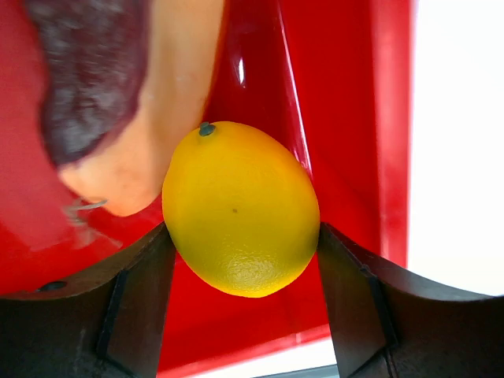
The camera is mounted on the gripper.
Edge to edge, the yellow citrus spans 7.5 cm.
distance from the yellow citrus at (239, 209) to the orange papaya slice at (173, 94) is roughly 6.1 cm
